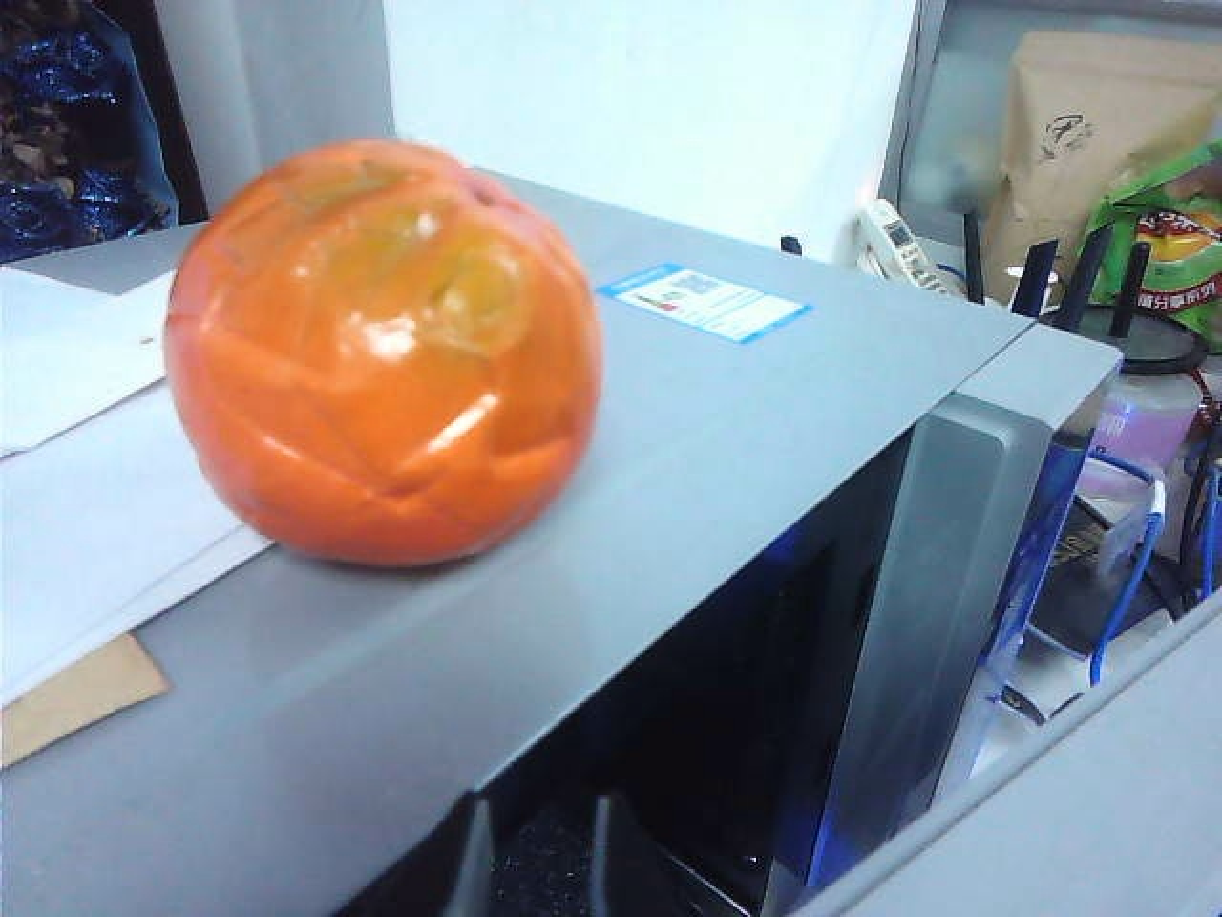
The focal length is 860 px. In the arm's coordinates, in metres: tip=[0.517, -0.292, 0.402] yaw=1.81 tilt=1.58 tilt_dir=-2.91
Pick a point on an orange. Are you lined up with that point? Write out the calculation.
Orange: pixel (384, 348)
Going straight down, the gripper lands: below the image
Offset right in the image ≈ -0.028 m
Offset up in the image ≈ 0.059 m
Image right, in the arm's axes = (cos(yaw), sin(yaw)) = (cos(1.81), sin(1.81)) = (-0.237, 0.972)
Image up, in the arm's axes = (-sin(yaw), cos(yaw)) = (-0.972, -0.237)
Move = offset right * image right + offset up * image up = -0.028 * (-0.237, 0.972) + 0.059 * (-0.972, -0.237) = (-0.051, -0.041) m
Target = tip + move = (0.517, -0.292) + (-0.051, -0.041) = (0.466, -0.333) m
Length of the move = sqrt((-0.051)^2 + (-0.041)^2) = 0.065 m
Lined up (within 0.02 m)? 0.065 >= 0.02, so no
